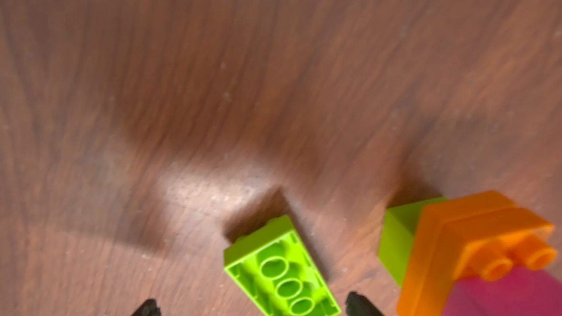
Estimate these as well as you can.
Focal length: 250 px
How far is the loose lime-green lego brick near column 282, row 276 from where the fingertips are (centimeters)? 2.6 cm
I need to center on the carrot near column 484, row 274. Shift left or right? right
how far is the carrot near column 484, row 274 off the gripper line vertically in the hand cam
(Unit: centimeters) up: 2.1 cm
